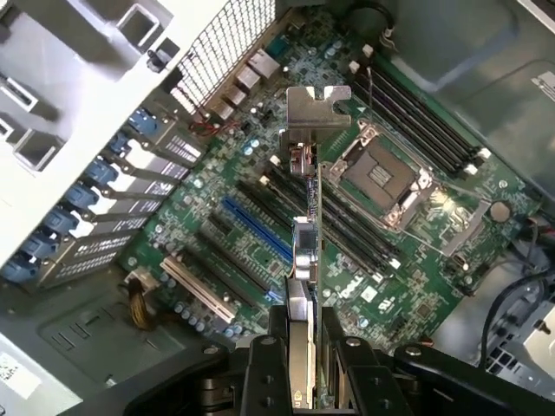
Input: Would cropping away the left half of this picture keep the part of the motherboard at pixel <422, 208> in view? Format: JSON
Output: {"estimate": "yes"}
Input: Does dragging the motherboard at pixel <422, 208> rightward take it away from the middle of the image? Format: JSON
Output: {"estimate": "yes"}
